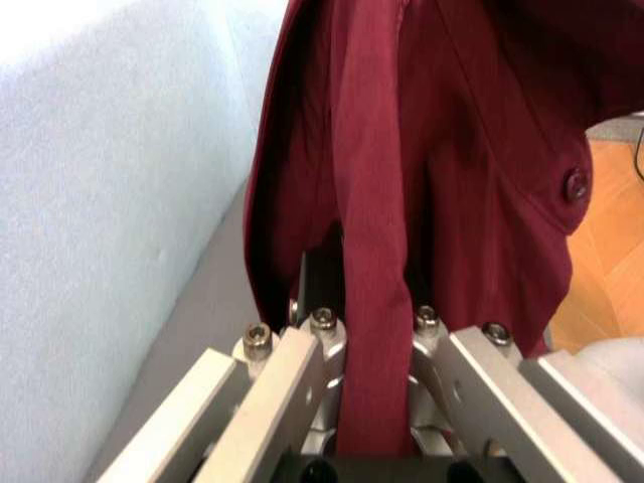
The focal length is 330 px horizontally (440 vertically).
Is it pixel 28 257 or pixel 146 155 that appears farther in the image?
pixel 146 155

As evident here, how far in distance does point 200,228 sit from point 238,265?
0.095 meters

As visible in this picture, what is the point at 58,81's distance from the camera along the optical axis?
388 millimetres

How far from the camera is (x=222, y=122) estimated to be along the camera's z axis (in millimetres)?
684

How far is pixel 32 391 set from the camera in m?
0.390

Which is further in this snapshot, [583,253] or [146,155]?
[583,253]

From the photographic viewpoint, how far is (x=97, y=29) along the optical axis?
16.89 inches

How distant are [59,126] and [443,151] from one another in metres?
0.448

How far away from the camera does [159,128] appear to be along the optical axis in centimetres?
53.4

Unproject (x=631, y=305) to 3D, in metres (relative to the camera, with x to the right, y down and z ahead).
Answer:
(0.841, 0.124, 0.863)

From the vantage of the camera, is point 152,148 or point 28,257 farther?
point 152,148

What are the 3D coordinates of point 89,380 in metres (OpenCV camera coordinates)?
(-0.326, 0.146, 0.457)

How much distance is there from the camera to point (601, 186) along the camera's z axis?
3.610ft

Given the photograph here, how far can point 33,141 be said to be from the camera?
0.368 m

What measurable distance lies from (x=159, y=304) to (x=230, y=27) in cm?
43.0

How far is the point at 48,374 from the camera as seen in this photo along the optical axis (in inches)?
15.96

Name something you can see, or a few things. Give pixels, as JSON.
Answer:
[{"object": "garment", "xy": [372, 262]}]

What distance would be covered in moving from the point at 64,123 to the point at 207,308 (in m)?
0.307
